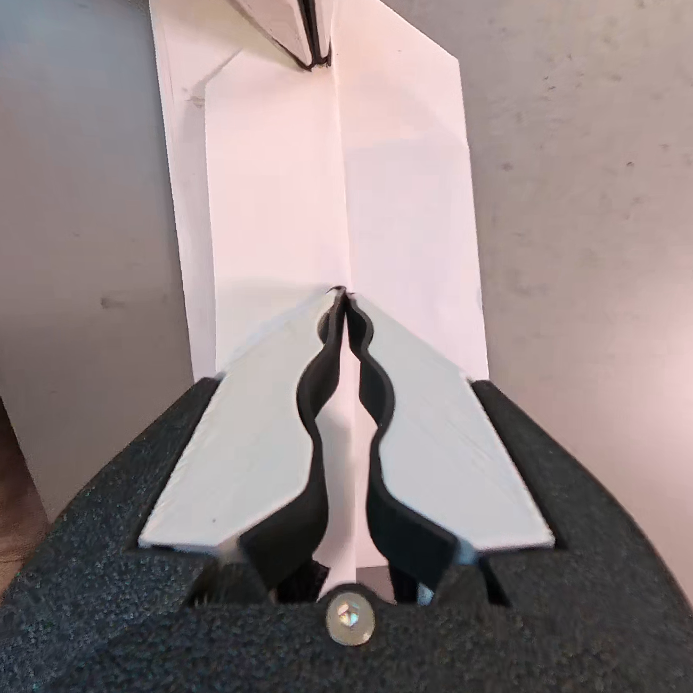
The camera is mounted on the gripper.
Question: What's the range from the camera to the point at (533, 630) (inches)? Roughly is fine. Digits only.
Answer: 2

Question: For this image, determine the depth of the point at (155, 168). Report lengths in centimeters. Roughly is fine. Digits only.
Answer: 16

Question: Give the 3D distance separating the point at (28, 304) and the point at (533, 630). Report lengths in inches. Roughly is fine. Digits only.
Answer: 7

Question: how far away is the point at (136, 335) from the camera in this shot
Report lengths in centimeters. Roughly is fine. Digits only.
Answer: 16

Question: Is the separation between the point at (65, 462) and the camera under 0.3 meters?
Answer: Yes.

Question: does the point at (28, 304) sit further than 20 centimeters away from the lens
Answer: No.

